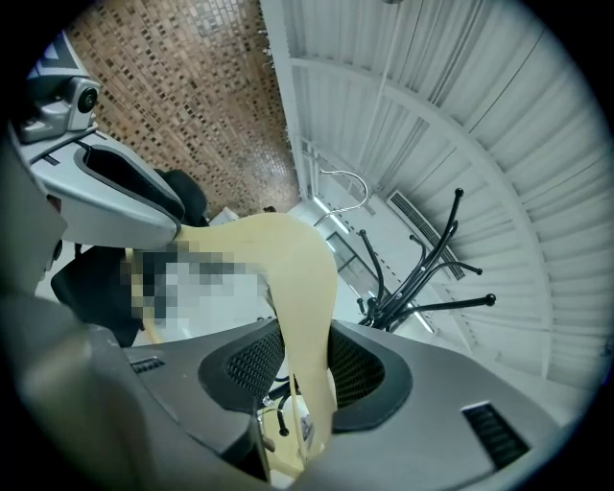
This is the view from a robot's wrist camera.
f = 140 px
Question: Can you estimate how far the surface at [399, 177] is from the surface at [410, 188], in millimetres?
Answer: ~229 mm

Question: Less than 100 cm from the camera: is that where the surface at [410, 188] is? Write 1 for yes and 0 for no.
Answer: 0

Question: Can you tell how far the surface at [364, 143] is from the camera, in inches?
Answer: ~66.0 in

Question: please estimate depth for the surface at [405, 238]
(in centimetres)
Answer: ~213.4 cm

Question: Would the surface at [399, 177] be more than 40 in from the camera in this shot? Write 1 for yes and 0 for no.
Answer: 1

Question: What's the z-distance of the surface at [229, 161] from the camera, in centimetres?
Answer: ~228.6 cm

